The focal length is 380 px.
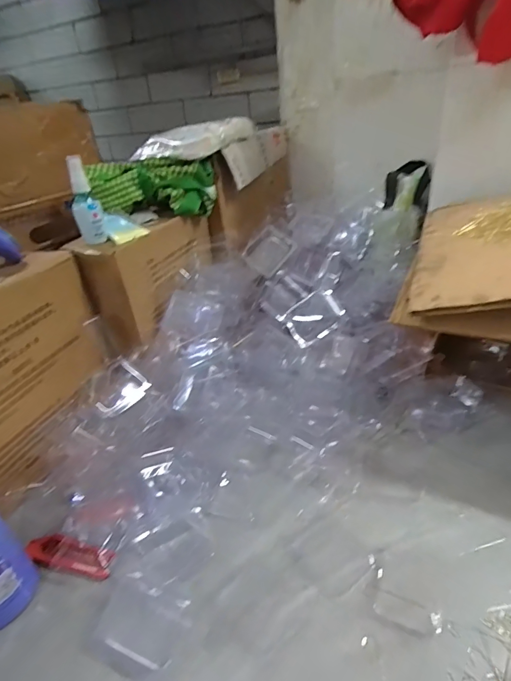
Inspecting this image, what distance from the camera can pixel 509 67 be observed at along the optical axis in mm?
654

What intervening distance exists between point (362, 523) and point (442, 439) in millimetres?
195

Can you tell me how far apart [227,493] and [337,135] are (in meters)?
0.795

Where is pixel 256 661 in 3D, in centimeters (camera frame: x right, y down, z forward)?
(0.1, 30.0, 35.9)

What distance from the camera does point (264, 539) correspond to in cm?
45.6

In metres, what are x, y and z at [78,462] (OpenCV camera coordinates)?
(-0.246, 0.169, 0.534)

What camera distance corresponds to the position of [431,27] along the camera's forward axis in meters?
0.597

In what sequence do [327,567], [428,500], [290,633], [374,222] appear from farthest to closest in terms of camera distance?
[374,222] → [428,500] → [327,567] → [290,633]

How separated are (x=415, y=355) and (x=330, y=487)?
0.869ft

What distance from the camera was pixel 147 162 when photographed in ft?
2.211

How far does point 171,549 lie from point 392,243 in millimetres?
710

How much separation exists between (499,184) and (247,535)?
2.590 feet

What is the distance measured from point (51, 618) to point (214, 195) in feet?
2.123

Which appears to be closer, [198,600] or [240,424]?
[198,600]

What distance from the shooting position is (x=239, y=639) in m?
0.374

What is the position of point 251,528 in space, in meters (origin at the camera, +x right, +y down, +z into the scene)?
(-0.005, 0.229, 0.468)

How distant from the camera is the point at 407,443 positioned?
55.3 cm

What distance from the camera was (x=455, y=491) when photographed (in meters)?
0.484

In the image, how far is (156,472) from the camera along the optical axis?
1.615ft

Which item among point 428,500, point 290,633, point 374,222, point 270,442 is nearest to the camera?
point 290,633

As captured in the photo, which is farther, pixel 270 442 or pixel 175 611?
pixel 270 442

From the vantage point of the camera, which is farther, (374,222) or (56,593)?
(374,222)

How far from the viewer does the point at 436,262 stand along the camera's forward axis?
0.552 meters
